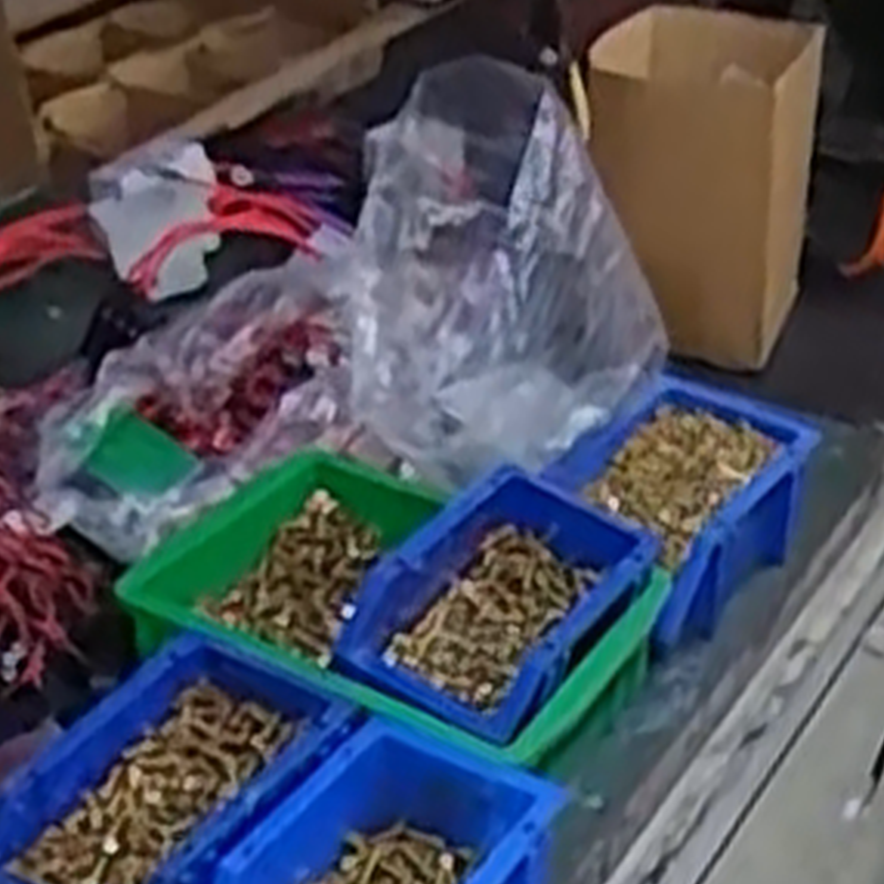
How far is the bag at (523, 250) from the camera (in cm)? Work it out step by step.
Edges: (467, 56), (465, 487)
Actual size ≈ 23.5 cm
Apparent size = √((467 - 465)² + (487 - 56)²) = 431 px
Focal length ≈ 1820 px
Distance = focal length × actual size / apparent size = 1820 × 23.5 / 431 = 99.2 cm
